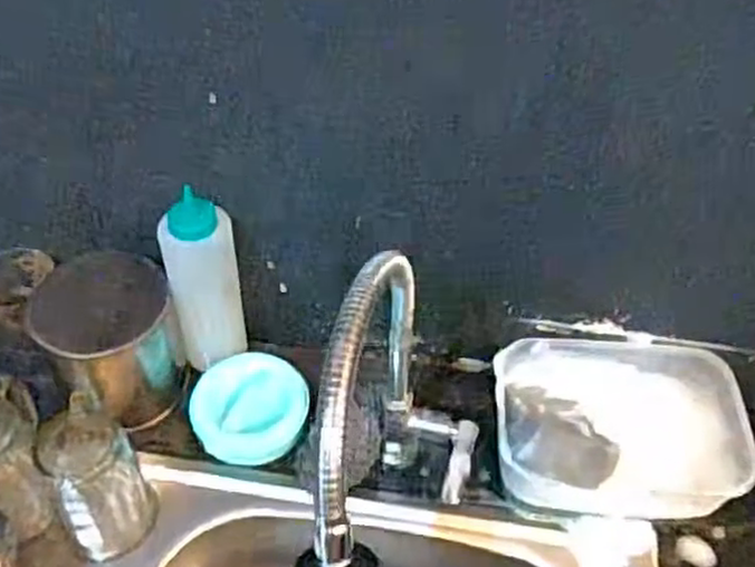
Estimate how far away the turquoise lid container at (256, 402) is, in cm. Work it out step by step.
Opposite edges: (187, 409), (309, 409)
Real size ≈ 10.8 cm
Size in pixels = 309 - 187 = 122 px
Focal length ≈ 780 px
Depth = focal length × real size / size in pixels = 780 × 10.8 / 122 = 69.0 cm
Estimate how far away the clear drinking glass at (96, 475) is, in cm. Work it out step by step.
Opposite edges: (70, 395), (140, 543)
Real size ≈ 12.9 cm
Size in pixels = √((140 - 70)² + (543 - 395)²) = 164 px
Depth = focal length × real size / size in pixels = 780 × 12.9 / 164 = 61.4 cm
